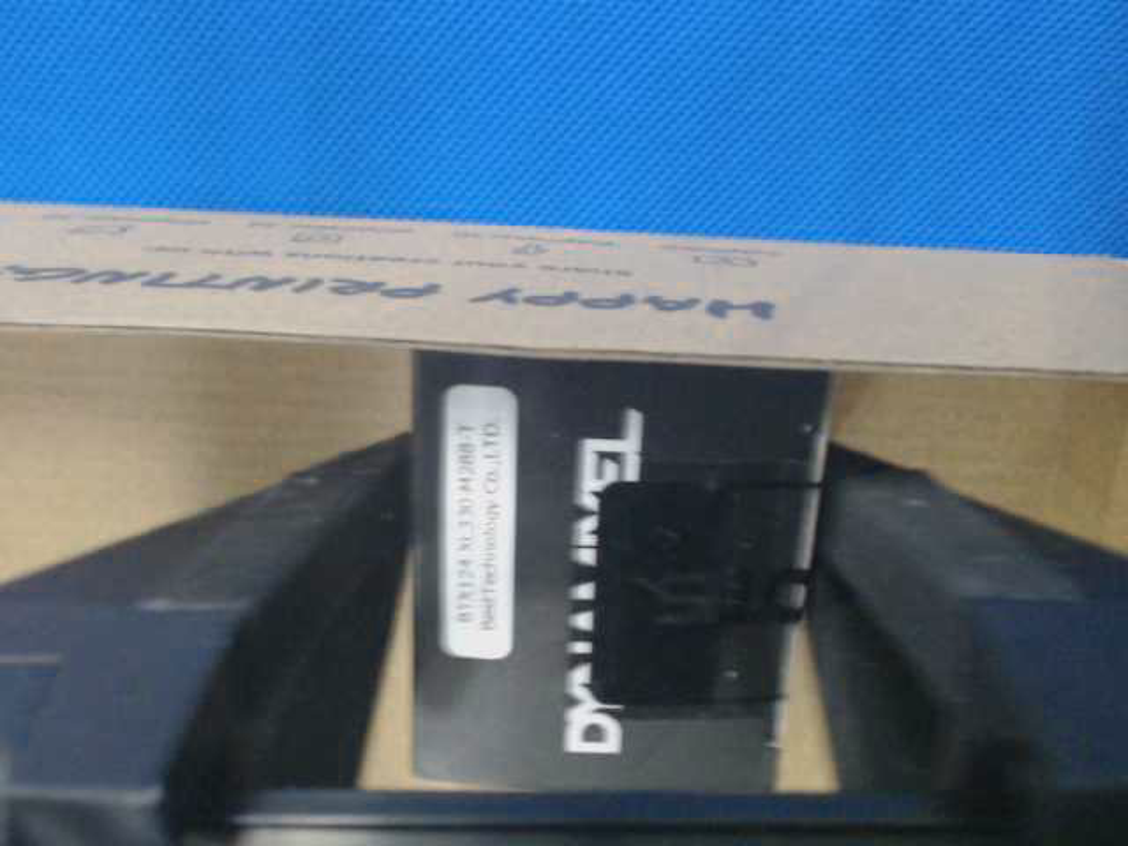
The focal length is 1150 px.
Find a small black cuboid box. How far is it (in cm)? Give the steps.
Location: (617, 512)
Edges: (417, 567), (804, 586)
Size in the image = √((804 − 417)² + (586 − 567)²) = 387 px
Physical size ≈ 4.4 cm
Depth = focal length × physical size ÷ size in the image = 1150 × 4.4 ÷ 387 = 13.1 cm
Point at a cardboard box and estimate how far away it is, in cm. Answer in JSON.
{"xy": [143, 418], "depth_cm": 17.9}
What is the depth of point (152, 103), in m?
0.164
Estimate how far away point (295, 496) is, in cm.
12.2
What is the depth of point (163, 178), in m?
0.167
